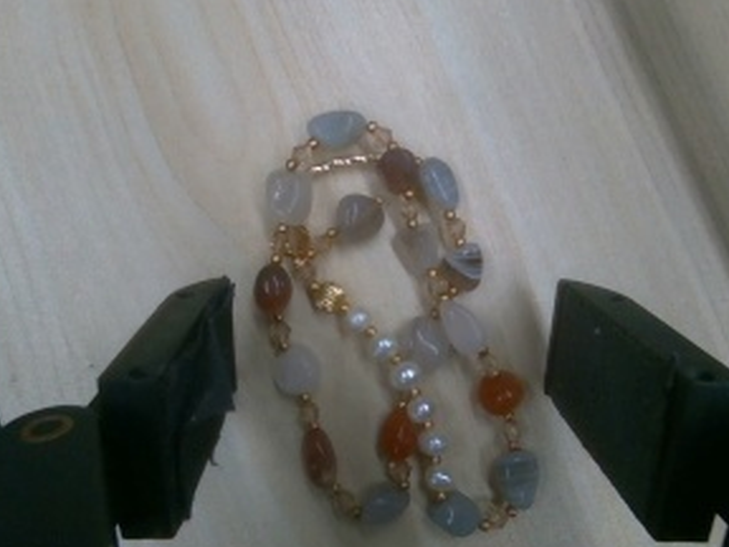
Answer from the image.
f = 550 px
From the viewpoint of this photo, the surface at (145, 277) is 0.108 m away.
The surface at (689, 97) and the surface at (287, 350) sit about 0.098 m from each other.
The z-distance from the camera to the surface at (327, 264) is 0.110 m.
